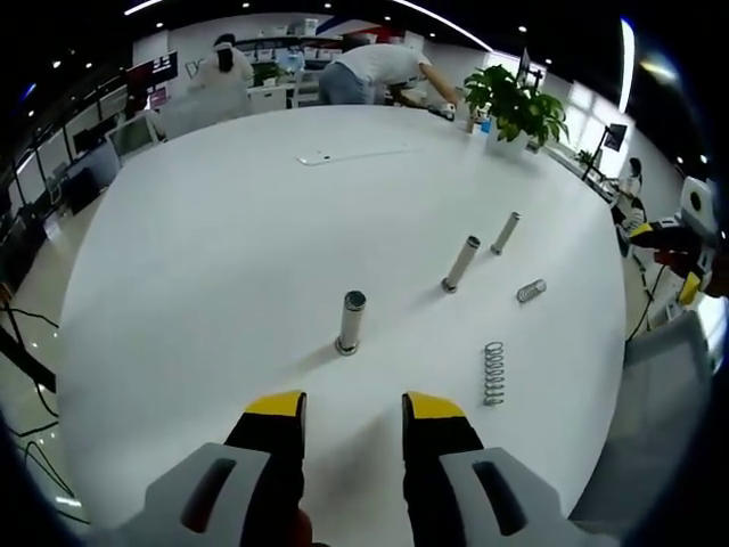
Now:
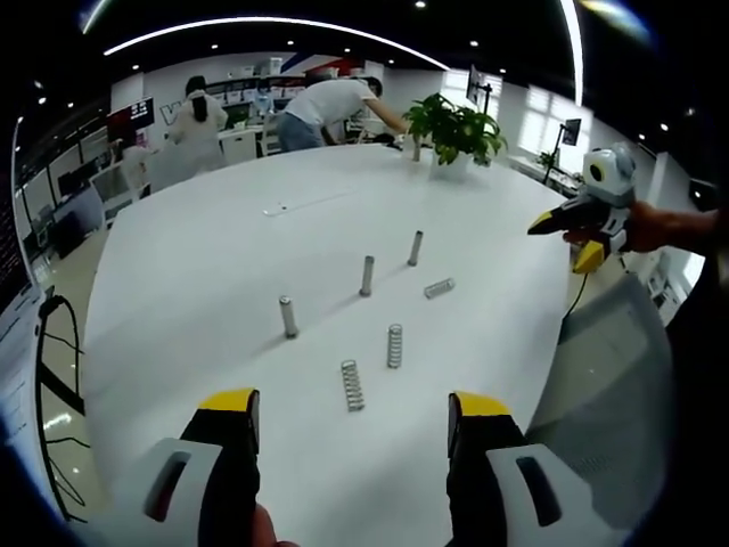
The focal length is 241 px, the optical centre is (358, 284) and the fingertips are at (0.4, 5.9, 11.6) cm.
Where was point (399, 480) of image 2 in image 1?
out of view
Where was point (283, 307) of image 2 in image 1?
[349, 311]
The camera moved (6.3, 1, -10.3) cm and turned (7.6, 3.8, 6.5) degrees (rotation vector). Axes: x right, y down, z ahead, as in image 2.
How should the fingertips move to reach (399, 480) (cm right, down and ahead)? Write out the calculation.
Same point in image 1: out of view, so can't triangulate
Depth ≈ 15.5 cm
Right of the camera ≈ 3.5 cm
Down from the camera ≈ 16.9 cm
From the fingertips = (right, down, depth) - fingertips = (3.5, 16.9, 15.5) - (0.4, 5.9, 11.6) = (3.1, 11.0, 3.9) cm
Would closing now pinch that exact spot? no
